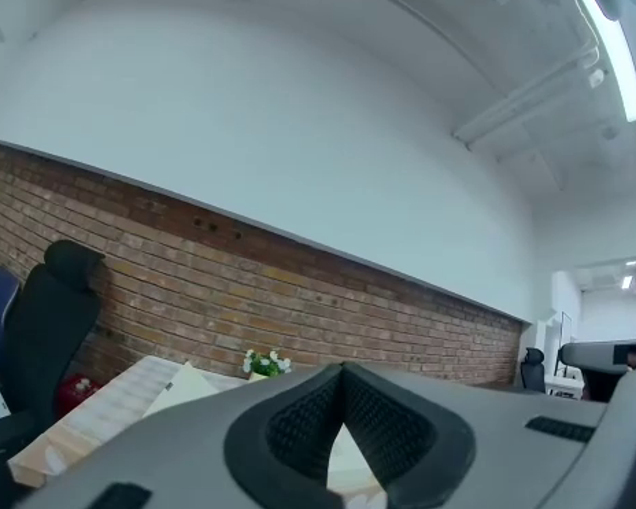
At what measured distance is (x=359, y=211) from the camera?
3.223ft

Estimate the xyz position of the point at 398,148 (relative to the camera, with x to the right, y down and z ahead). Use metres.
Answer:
(0.484, -0.662, 1.157)

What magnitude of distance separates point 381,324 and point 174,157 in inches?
50.54

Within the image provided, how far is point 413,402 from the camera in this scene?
62 millimetres

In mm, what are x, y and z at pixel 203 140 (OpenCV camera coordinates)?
(-497, -491, 788)

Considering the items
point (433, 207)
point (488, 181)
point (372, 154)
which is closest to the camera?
point (372, 154)

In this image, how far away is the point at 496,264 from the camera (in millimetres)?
1384

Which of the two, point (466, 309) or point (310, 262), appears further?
point (466, 309)

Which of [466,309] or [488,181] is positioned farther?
[488,181]

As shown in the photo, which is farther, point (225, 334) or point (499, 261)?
point (499, 261)

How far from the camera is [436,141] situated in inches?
52.07

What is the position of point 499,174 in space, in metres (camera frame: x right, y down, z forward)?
(1.921, -0.891, 1.687)

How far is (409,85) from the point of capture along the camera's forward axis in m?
1.36

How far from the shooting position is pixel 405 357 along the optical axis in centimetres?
109.7

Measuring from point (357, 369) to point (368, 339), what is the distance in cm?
105.4

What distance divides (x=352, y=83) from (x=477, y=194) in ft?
4.25

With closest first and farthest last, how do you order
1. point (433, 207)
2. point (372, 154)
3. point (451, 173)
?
point (372, 154)
point (433, 207)
point (451, 173)

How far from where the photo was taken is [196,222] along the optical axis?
0.86m

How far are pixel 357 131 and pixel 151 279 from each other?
125.3 cm

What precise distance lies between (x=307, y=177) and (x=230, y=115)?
1.546 ft

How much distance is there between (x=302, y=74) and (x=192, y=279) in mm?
1244

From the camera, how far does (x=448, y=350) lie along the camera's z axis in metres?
1.23

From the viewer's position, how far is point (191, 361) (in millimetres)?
757
